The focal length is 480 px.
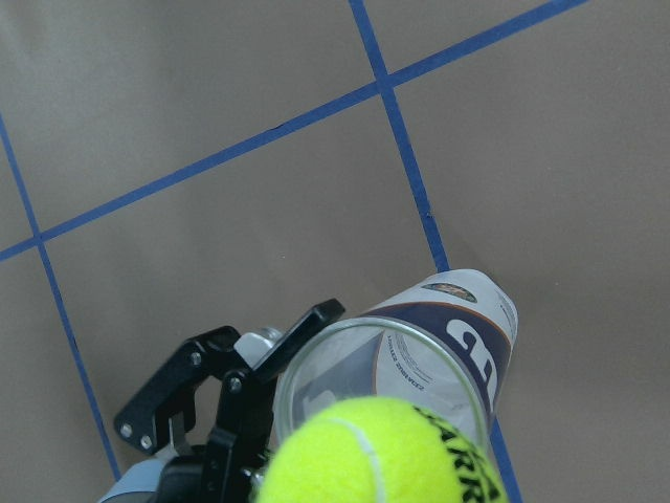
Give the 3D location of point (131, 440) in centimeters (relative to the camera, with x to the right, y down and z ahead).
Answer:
(-8.9, 8.3, 21.0)

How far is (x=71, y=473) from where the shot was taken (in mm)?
537

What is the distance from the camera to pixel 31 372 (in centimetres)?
53.6

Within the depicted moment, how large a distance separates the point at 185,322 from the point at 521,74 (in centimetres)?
35.0

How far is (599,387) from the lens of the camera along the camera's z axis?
1.112ft

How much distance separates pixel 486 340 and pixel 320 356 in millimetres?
75

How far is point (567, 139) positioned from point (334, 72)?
0.18 metres

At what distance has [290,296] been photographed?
413 millimetres

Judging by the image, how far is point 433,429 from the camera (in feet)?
0.38

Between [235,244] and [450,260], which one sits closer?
[450,260]

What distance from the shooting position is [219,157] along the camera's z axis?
41.9 centimetres

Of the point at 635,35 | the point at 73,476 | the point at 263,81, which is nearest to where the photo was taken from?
the point at 635,35

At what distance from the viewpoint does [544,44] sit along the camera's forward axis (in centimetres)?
32.1

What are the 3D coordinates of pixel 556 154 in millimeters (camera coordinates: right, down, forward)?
(150, -65, 328)

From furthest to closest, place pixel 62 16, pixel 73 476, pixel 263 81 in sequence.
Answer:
pixel 73 476 > pixel 62 16 > pixel 263 81

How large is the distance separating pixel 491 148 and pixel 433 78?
2.59 inches

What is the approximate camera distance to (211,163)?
0.42m

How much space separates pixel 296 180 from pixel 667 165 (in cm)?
26.0

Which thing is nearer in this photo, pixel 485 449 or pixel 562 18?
pixel 485 449

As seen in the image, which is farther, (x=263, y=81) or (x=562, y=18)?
(x=263, y=81)

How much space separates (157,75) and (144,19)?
0.164 feet

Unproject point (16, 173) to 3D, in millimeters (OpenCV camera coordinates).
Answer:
(-333, -80, 503)

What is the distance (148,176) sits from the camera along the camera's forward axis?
17.61 inches
